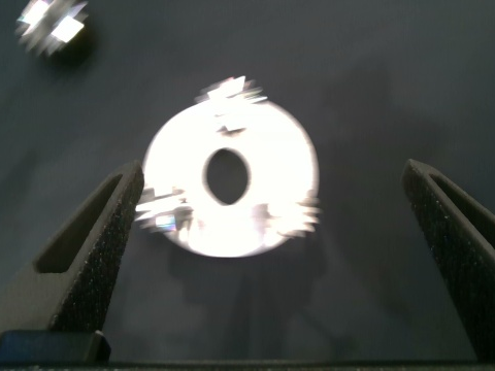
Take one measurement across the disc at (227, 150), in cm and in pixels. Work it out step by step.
Real size ≈ 15.3 cm
Edge pixels: (225, 257), (230, 78)
Size in the image = sqrt((230 - 225)^2 + (257 - 78)^2) = 179 px
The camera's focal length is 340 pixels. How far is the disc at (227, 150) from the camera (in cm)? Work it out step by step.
Distance from the camera = focal length * real size / size in the image = 340 * 15.3 / 179 = 29.1 cm
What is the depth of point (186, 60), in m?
0.297
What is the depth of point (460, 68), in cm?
29.1
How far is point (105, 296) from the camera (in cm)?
9.4
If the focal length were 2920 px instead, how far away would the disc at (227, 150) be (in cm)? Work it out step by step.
Distance from the camera = focal length * real size / size in the image = 2920 * 15.3 / 179 = 249.6 cm
